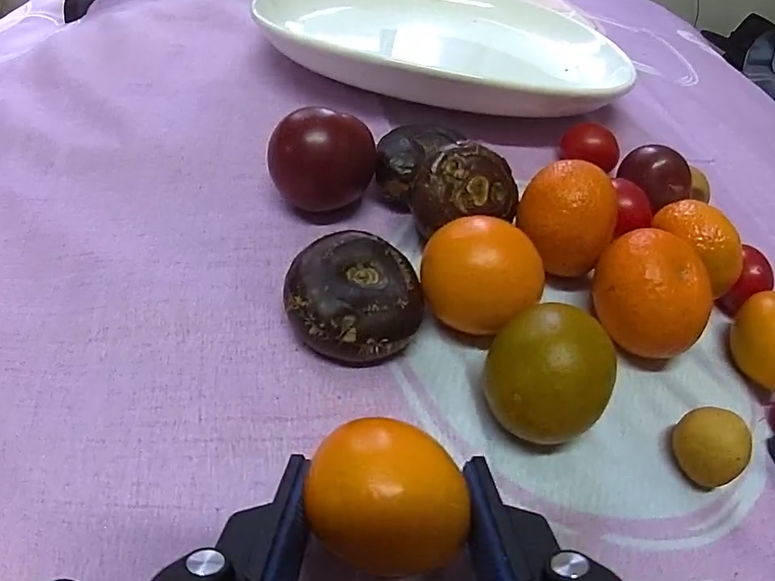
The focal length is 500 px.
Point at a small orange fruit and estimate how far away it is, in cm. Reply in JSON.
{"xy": [387, 497], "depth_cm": 9.5}
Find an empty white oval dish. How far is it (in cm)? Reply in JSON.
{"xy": [442, 42], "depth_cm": 29.8}
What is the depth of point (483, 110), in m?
0.218
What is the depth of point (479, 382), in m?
0.149
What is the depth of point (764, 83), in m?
0.769
